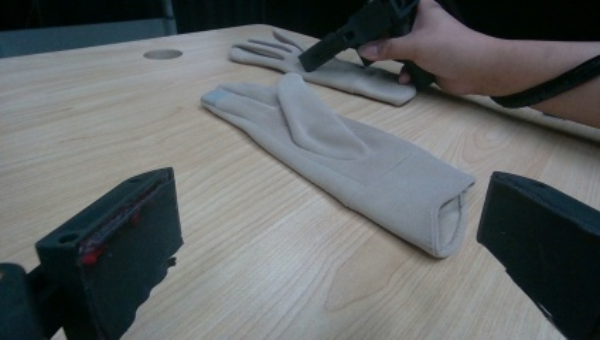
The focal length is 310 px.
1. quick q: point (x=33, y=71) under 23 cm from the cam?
No.
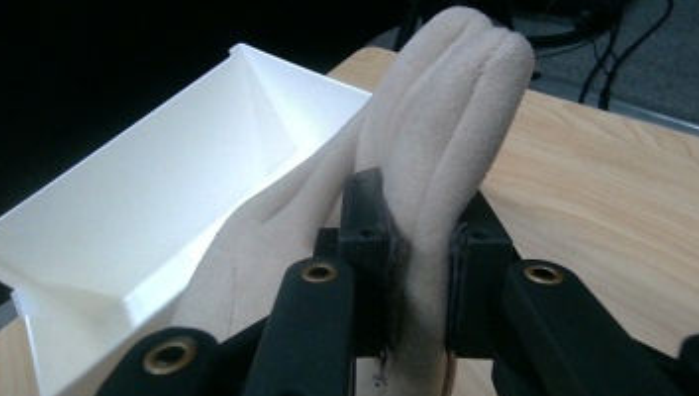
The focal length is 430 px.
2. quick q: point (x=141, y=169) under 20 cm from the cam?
No.
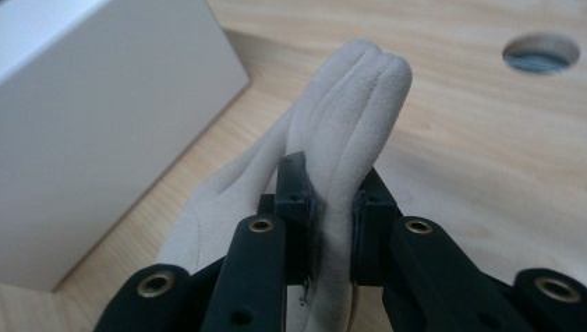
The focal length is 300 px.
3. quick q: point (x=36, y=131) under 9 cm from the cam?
No.
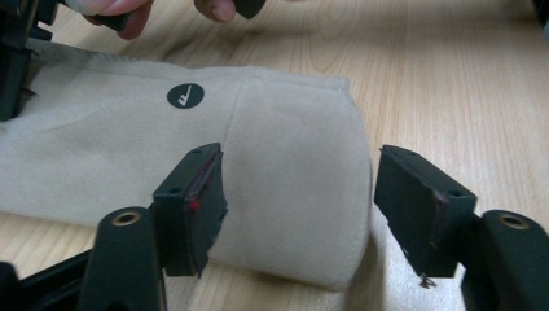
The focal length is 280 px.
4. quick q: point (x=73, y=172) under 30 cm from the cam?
Yes.
